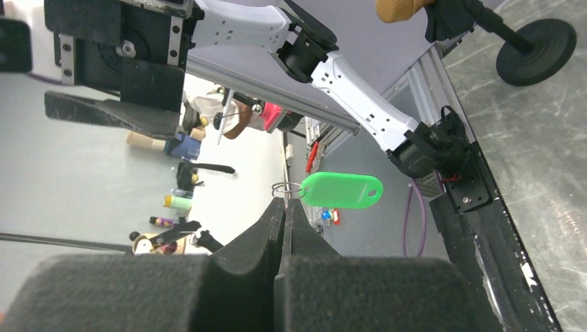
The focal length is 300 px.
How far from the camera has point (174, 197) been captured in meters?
2.517

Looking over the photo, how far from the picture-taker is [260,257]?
0.236 ft

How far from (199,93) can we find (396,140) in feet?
4.056

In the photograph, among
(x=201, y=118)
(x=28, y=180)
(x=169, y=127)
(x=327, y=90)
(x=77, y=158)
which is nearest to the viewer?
(x=169, y=127)

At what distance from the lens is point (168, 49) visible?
258mm

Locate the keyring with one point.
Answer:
(288,187)

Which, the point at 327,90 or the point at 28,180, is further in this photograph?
the point at 28,180

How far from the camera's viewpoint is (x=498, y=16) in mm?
435

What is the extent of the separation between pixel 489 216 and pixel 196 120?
9.520 ft

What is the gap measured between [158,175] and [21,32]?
8.950 ft

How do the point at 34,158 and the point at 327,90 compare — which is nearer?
the point at 327,90

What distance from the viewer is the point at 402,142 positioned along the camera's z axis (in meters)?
0.492

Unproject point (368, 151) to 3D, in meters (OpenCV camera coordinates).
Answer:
(0.189, -0.035, 0.815)

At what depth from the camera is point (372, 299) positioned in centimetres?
3.0

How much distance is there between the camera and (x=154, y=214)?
254.2cm

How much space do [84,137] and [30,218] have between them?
2.556 ft

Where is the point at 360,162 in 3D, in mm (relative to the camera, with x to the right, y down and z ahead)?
(171, -5, 837)

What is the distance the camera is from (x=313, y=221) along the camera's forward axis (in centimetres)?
97.6
